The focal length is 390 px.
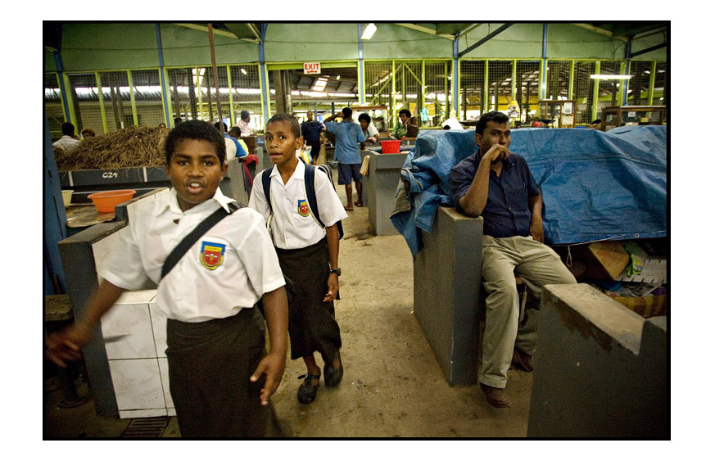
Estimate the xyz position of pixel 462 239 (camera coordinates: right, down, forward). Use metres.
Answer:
(0.57, 0.05, 2.12)

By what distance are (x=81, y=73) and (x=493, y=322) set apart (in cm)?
1220

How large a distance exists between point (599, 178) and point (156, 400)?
3.05 metres

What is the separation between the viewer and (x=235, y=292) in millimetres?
1262

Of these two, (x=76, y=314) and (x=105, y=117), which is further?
(x=105, y=117)

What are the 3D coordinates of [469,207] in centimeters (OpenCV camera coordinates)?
(62, -13, 214)

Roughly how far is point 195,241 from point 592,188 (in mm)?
2533

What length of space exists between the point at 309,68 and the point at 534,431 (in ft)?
35.5

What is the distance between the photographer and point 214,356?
1.29m

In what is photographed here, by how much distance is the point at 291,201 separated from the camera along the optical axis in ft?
6.75

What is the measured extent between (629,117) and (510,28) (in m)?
5.79

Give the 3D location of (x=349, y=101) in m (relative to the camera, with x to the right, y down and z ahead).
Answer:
(-0.32, -4.97, 15.02)

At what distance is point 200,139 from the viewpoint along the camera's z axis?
3.94 feet

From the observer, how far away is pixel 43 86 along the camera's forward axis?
1.27 metres

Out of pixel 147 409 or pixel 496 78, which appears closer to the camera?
pixel 147 409

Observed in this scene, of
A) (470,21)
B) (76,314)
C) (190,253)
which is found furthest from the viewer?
(76,314)

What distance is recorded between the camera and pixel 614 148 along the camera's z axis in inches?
104

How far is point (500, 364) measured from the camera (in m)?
2.11

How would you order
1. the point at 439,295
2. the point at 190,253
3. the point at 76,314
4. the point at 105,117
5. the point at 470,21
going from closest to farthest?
the point at 190,253 < the point at 470,21 < the point at 76,314 < the point at 439,295 < the point at 105,117

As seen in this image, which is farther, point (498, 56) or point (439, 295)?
point (498, 56)

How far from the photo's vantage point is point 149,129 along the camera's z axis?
4.16m

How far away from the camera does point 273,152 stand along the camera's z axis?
2.01 meters

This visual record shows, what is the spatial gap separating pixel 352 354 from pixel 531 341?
117 cm
